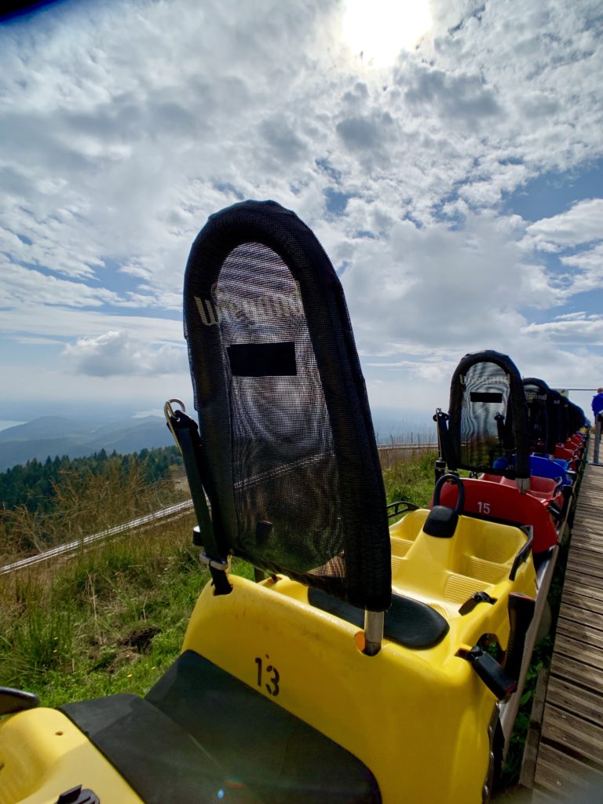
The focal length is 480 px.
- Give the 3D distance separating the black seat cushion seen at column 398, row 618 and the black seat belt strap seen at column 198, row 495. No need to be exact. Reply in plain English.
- About 0.46 meters apart.
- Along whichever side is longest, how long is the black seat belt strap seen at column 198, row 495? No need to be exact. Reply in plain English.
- My estimate is 0.37 meters.
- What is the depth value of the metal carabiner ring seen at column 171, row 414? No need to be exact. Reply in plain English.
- The metal carabiner ring seen at column 171, row 414 sits about 0.90 meters away.
